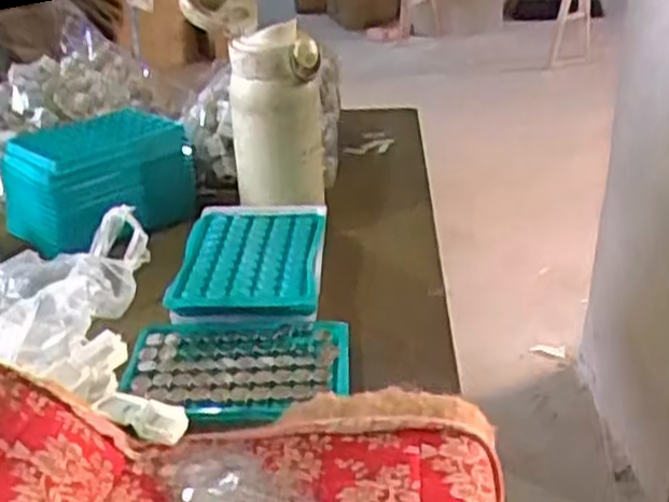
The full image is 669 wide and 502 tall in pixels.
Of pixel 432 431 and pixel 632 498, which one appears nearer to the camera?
pixel 432 431

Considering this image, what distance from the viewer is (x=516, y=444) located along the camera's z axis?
1453mm

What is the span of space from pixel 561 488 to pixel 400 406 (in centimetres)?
102.9

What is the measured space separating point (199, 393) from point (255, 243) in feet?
0.488

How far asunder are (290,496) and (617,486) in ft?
3.639

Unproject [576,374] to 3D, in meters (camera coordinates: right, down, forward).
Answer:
(0.460, 0.234, 1.645)

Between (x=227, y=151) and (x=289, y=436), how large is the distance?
0.360m

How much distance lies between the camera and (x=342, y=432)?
1.458 ft

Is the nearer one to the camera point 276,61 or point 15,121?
point 276,61

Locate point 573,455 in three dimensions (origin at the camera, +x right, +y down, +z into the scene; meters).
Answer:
(0.395, 0.337, 1.433)

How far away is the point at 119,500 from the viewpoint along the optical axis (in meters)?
0.410

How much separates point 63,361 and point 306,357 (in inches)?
5.52

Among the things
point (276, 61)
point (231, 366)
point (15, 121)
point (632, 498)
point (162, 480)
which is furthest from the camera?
point (632, 498)

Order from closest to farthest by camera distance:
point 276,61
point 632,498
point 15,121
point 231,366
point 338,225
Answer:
point 231,366 → point 276,61 → point 338,225 → point 15,121 → point 632,498

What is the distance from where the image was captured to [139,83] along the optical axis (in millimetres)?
934

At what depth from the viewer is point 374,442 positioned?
442 millimetres

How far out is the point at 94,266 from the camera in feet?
1.752

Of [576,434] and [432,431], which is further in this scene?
[576,434]

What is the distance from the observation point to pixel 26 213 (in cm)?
68.1

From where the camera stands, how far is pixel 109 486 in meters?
0.415

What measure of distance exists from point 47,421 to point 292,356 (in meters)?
0.157

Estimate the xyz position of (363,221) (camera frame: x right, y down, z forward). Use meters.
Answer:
(0.024, -0.024, 0.706)

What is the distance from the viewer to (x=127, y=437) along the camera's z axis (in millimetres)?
446
